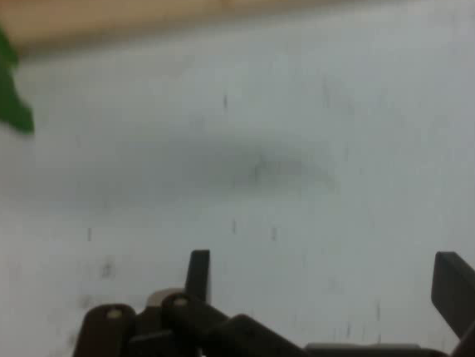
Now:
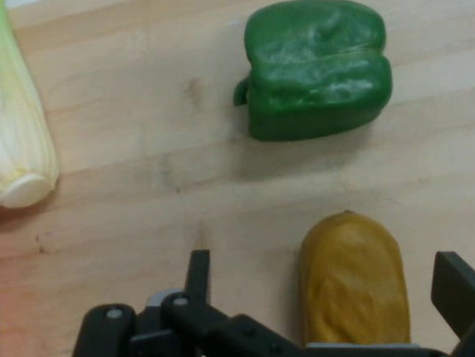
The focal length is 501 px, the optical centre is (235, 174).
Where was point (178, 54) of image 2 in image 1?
out of view
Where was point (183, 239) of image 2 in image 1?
out of view
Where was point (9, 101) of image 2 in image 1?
out of view
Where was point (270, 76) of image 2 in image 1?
out of view
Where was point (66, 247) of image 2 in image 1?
out of view
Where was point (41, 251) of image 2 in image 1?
out of view
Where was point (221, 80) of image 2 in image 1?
out of view
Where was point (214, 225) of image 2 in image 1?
out of view
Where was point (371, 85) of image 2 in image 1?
out of view
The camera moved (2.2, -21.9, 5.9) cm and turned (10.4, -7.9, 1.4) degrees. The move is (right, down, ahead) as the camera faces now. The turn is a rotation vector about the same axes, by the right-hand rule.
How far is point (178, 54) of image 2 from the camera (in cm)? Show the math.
Same point in image 1: out of view, so can't triangulate
Depth by eye ~ 35.8 cm
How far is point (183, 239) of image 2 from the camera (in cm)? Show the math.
Same point in image 1: out of view, so can't triangulate
Depth by eye ~ 32.1 cm
